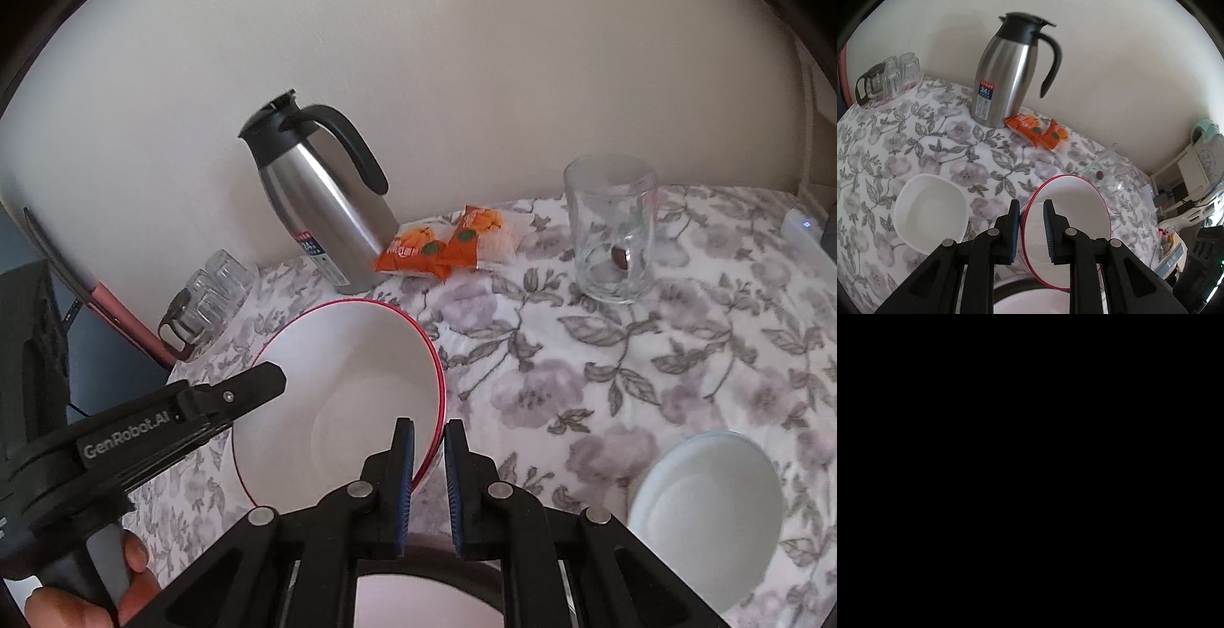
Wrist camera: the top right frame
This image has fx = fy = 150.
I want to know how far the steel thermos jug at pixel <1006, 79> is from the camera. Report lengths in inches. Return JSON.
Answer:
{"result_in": 10.1}
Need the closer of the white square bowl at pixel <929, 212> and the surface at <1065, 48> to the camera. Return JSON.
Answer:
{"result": "white square bowl at pixel <929, 212>"}
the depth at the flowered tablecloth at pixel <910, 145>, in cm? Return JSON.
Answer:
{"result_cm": 24.2}
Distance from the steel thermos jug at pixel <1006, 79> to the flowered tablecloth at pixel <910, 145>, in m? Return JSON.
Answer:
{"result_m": 0.248}
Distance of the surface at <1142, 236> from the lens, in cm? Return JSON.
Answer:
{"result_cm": 33.9}
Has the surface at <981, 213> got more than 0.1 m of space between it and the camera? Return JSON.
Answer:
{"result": true}
